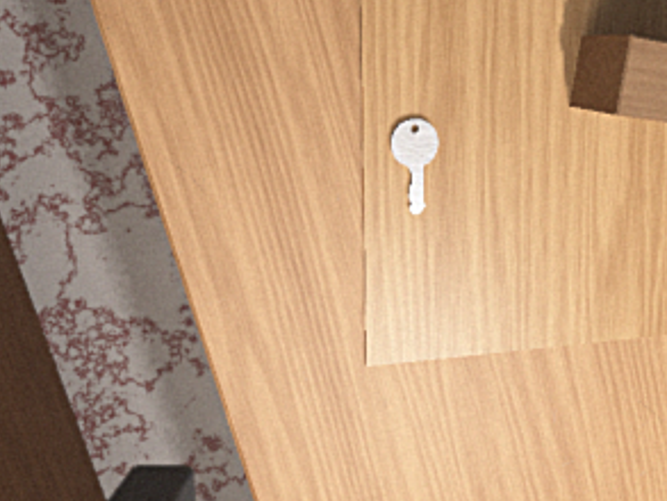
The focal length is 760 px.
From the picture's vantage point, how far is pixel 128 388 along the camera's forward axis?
120.3cm

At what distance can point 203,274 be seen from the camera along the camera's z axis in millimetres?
342

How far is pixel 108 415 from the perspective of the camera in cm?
121.1

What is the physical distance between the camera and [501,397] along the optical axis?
37.6 cm

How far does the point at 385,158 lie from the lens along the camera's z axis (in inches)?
13.19

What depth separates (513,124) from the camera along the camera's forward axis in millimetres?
338

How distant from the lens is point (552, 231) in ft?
1.16

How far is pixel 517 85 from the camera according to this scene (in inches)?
13.12

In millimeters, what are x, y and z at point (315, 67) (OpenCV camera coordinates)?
(-8, -80, 323)
